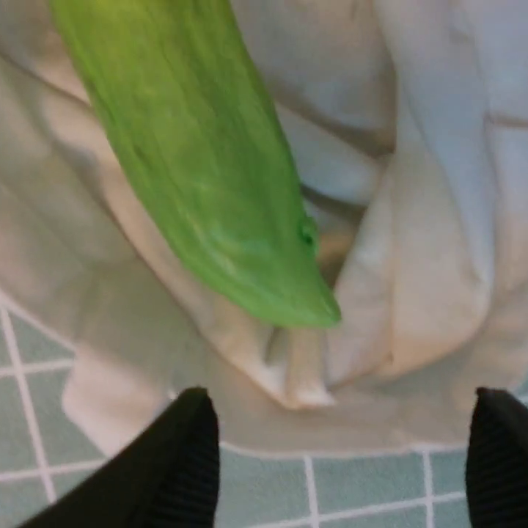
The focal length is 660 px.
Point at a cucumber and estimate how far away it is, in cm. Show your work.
Position in the image: (199, 154)
Edge pixels: (133, 188), (278, 125)
Size in the image = sqrt((278 - 133)^2 + (188 - 125)^2) = 158 px
Physical size: about 4.1 cm
Depth = focal length * physical size / size in the image = 660 * 4.1 / 158 = 17.1 cm
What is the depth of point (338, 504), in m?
0.265
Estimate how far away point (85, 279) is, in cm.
18.6
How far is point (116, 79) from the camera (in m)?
0.161
